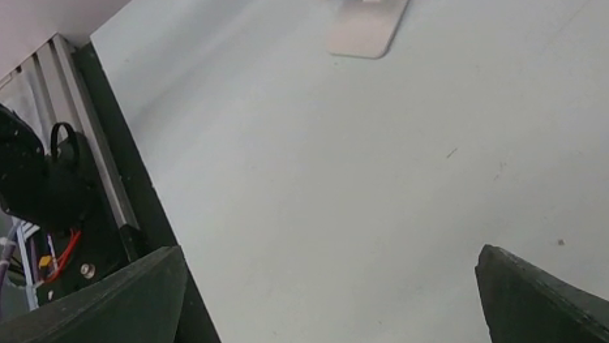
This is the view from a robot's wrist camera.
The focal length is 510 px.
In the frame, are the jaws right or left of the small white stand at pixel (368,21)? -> left
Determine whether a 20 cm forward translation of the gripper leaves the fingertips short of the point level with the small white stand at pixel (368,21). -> yep
